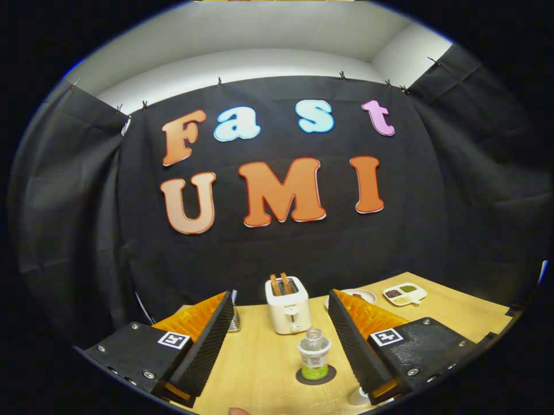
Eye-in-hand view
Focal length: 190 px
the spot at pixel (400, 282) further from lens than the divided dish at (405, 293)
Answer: Yes
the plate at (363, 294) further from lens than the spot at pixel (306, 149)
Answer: No
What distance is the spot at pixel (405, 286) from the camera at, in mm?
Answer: 582 mm
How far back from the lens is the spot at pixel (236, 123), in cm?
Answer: 86.7 cm
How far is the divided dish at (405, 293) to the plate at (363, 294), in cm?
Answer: 18.0 cm
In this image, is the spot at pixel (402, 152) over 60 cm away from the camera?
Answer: Yes
